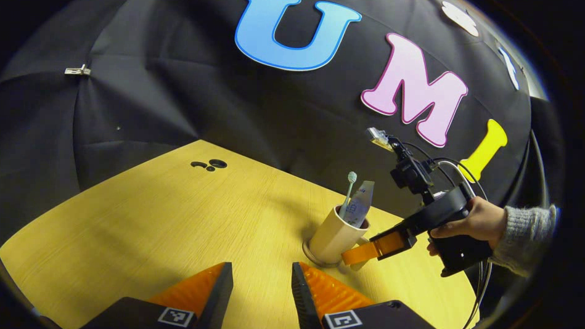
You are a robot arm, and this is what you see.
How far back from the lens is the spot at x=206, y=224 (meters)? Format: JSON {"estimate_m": 0.302}
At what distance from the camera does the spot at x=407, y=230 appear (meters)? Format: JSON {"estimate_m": 0.232}
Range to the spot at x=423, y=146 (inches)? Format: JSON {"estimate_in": 21.8}
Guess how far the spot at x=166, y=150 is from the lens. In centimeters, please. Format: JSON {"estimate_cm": 62.2}
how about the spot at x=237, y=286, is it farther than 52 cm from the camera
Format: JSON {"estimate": false}
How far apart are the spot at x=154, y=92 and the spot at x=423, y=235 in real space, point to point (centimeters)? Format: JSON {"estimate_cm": 118.8}
